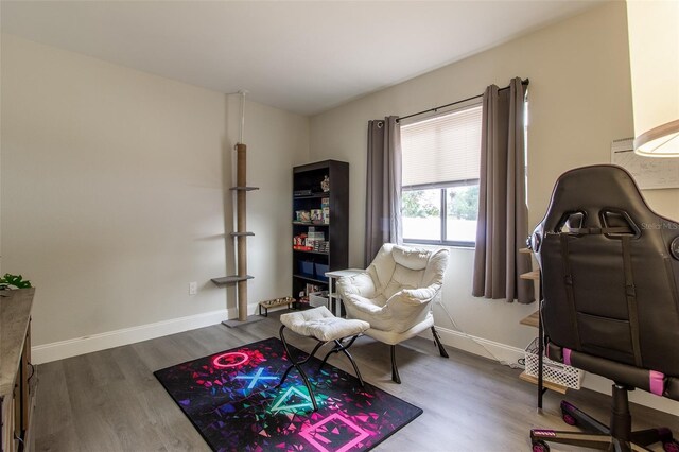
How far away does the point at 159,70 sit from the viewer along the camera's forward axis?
3.05m

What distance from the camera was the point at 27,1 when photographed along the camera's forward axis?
2080 millimetres

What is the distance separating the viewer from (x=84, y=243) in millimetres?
2750

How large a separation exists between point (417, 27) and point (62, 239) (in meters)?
3.29

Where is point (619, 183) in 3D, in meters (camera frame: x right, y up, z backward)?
(1.01, 0.16, -1.15)

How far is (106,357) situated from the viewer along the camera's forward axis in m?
2.67

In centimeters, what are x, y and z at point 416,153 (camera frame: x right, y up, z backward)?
(77, 73, -319)

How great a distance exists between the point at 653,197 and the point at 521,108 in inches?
39.3

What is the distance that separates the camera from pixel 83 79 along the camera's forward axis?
9.04ft

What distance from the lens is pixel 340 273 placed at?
335cm

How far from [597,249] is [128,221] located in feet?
11.3

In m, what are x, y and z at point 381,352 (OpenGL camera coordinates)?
(0.36, -1.09, -2.75)

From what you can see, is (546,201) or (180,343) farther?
(180,343)

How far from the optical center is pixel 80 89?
108 inches

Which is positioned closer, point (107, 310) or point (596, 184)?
point (596, 184)

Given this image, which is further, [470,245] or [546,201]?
[470,245]

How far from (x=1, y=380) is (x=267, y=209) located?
3244 millimetres

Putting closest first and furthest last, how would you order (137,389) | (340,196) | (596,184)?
(596,184) → (137,389) → (340,196)

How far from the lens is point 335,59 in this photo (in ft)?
9.29

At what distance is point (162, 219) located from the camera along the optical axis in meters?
3.18

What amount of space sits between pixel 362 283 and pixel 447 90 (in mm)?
1923

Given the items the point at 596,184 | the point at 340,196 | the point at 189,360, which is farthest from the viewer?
the point at 340,196

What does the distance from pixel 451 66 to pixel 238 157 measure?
2342 millimetres
